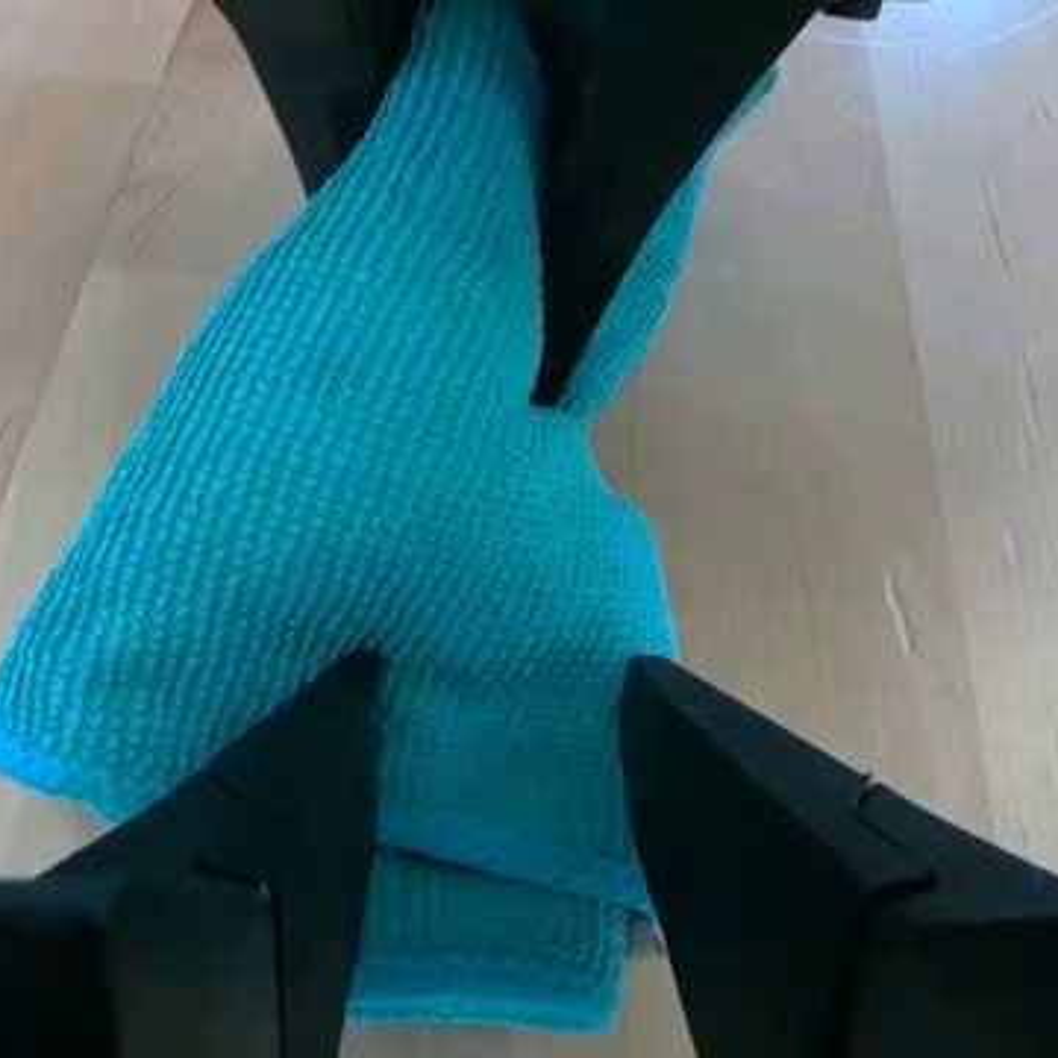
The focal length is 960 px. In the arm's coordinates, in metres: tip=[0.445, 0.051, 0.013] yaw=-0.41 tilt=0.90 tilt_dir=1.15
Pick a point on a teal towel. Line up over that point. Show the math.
Teal towel: pixel (351, 504)
Going straight down, the gripper lands at: (507, 704)
Gap right in the image: about -0.017 m
Gap up in the image: about 0.018 m
Image right, in the arm's axes = (cos(yaw), sin(yaw)) = (cos(-0.41), sin(-0.41)) = (0.917, -0.399)
Image up, in the arm's axes = (-sin(yaw), cos(yaw)) = (0.399, 0.917)
Move = gap right * image right + gap up * image up = -0.017 * (0.917, -0.399) + 0.018 * (0.399, 0.917) = (-0.008, 0.023) m
Target = tip + move = (0.445, 0.051) + (-0.008, 0.023) = (0.437, 0.074) m
Distance to move = sqrt((-0.008)^2 + 0.023^2) = 0.024 m
Lined up before moving (within 0.02 m)? 0.024 >= 0.02, so no
